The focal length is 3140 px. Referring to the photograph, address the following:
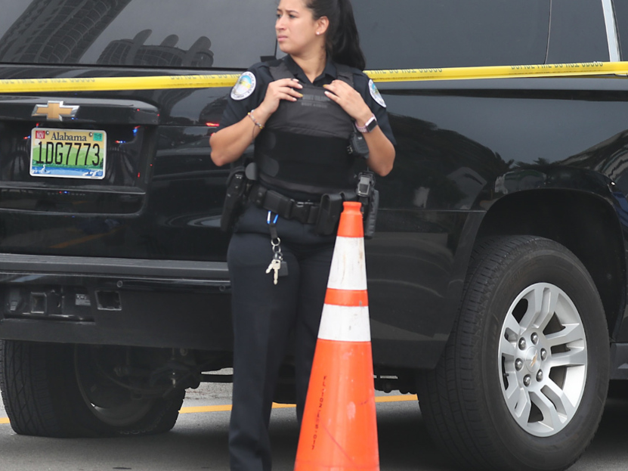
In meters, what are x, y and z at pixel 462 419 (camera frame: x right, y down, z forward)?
(0.48, 0.60, 10.21)

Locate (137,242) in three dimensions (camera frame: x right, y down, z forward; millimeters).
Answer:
(-548, 21, 9710)

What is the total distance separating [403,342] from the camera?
388 inches

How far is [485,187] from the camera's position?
10082 mm

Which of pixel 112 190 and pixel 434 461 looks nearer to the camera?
pixel 112 190

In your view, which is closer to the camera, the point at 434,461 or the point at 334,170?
the point at 334,170

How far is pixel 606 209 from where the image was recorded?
10943 mm

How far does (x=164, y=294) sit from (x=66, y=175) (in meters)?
0.61

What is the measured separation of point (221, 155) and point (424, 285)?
928mm

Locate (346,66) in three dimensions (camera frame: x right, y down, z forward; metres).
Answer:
(0.10, -0.51, 9.52)

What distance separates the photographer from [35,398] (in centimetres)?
1206

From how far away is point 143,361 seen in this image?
11.0 meters

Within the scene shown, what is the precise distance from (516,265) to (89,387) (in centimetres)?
239

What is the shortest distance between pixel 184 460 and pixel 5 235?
69.4 inches

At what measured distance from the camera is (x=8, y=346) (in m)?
11.9

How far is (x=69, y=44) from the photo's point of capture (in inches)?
395

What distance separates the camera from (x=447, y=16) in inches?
406

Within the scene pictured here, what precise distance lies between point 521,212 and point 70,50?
180cm

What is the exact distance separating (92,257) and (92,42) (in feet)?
2.29

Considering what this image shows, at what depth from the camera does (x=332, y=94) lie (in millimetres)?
9221
